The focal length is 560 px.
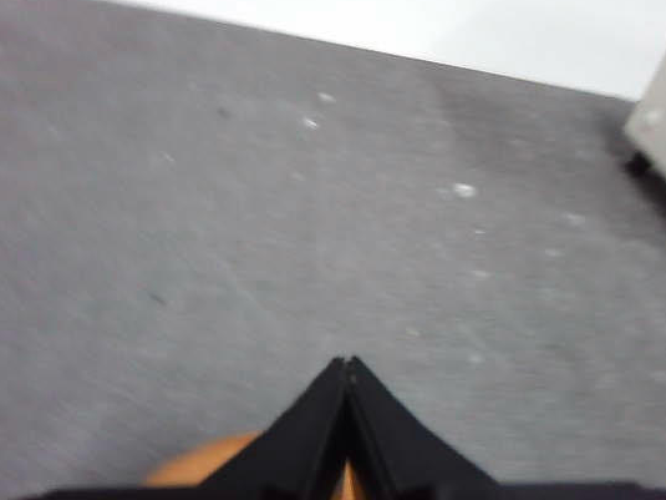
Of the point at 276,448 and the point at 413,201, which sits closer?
the point at 276,448

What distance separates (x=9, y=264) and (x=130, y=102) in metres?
0.212

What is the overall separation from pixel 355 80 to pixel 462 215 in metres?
0.256

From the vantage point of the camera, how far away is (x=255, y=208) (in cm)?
37.1

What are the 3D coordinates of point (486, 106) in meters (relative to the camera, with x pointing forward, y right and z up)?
(0.629, 0.170, 0.159)

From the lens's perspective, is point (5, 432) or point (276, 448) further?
point (5, 432)

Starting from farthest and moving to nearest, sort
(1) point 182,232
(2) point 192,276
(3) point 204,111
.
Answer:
(3) point 204,111 > (1) point 182,232 > (2) point 192,276

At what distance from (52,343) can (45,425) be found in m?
0.043

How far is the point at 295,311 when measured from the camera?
0.982 ft

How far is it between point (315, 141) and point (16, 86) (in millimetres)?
230

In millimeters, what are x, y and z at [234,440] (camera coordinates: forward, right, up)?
(213, -37, -72)

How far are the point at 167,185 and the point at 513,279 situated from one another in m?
0.234

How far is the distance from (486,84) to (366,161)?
310 mm

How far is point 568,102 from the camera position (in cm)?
70.1

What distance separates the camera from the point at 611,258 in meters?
0.413

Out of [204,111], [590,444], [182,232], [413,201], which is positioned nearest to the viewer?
[590,444]

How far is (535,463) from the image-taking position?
0.824 ft

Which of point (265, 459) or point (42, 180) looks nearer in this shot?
point (265, 459)

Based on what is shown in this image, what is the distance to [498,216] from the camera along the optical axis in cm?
43.2

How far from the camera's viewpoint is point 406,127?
537 mm

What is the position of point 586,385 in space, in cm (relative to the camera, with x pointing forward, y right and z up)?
(29.9, 13.6, -7.3)

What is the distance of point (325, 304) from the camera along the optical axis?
12.13 inches

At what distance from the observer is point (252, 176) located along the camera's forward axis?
0.403 m
